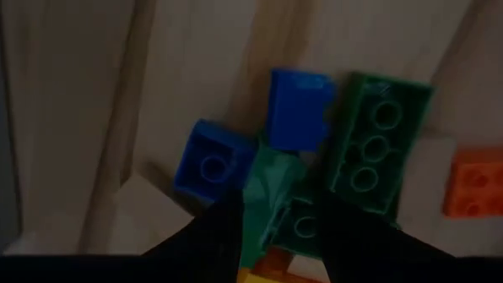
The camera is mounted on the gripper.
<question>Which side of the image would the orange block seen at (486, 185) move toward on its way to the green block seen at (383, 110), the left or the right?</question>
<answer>left</answer>
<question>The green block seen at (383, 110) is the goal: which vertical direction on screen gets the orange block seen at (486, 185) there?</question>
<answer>up</answer>
